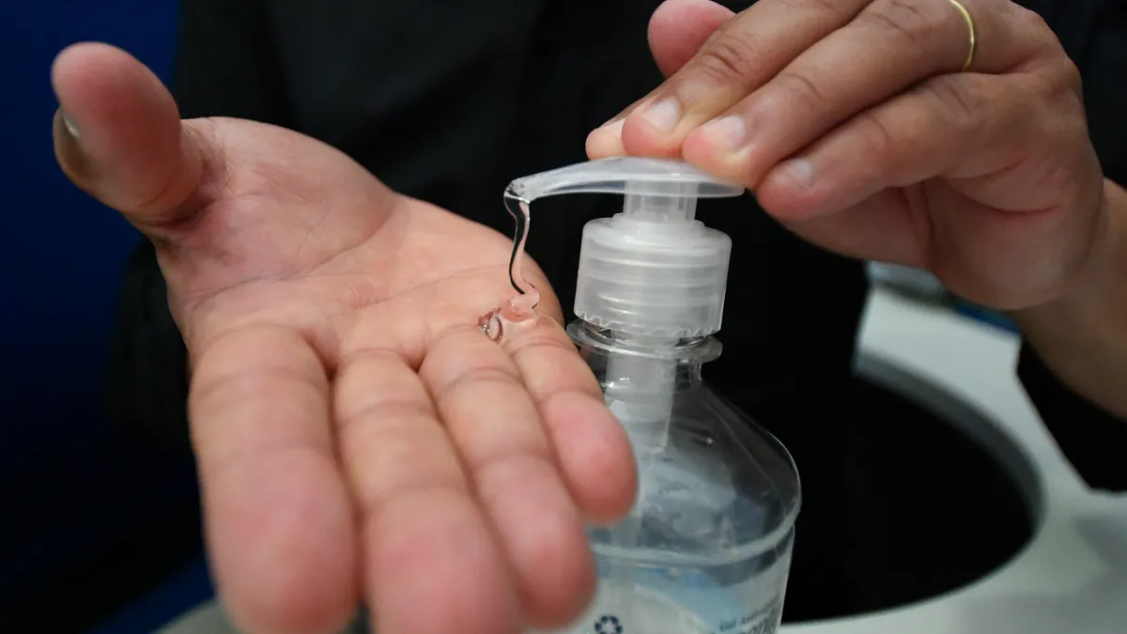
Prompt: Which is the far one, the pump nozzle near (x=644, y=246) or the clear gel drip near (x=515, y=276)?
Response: the clear gel drip

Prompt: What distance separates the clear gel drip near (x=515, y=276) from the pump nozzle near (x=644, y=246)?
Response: approximately 4.5 centimetres

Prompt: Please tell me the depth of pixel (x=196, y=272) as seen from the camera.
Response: approximately 22.9 centimetres

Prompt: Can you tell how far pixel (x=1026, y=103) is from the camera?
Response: approximately 23.0 centimetres

